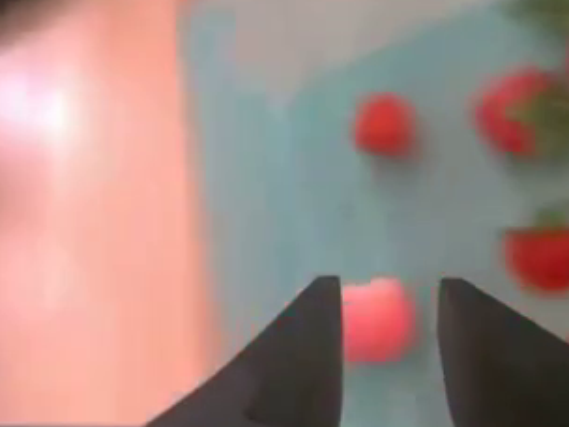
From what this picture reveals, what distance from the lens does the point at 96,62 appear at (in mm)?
357

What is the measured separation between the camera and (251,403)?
63 mm

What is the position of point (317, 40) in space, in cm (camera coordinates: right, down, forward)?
(1.6, -8.1, 28.5)

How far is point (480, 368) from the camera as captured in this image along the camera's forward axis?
8.1cm

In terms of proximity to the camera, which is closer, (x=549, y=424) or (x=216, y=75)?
(x=549, y=424)

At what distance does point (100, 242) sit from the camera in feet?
1.026

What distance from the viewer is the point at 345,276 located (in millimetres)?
241

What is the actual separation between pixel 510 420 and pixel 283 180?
0.203m

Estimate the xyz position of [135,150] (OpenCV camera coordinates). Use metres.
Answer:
(-0.077, -0.032, 0.320)

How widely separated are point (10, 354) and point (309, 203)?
0.592 ft

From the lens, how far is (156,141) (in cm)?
31.5

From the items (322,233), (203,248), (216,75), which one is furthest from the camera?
(216,75)

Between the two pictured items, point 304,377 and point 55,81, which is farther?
point 55,81

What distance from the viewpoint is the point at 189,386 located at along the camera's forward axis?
262 millimetres

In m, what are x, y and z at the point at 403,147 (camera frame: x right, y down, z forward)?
(0.049, -0.027, 0.245)

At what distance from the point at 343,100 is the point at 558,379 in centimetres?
21.2

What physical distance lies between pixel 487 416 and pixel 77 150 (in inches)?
11.98

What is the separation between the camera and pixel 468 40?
0.246 metres

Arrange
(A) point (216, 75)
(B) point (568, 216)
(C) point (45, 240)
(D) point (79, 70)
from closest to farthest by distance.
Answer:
(B) point (568, 216), (A) point (216, 75), (C) point (45, 240), (D) point (79, 70)

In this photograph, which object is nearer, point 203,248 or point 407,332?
point 407,332

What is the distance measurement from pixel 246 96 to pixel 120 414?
15.8 centimetres

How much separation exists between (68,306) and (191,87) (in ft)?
0.416

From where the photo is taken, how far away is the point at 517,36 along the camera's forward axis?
0.772ft
